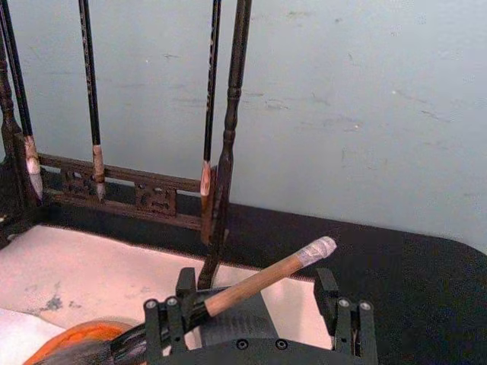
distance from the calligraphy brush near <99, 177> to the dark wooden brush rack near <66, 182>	2.4 in
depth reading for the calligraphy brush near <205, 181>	12.0 in
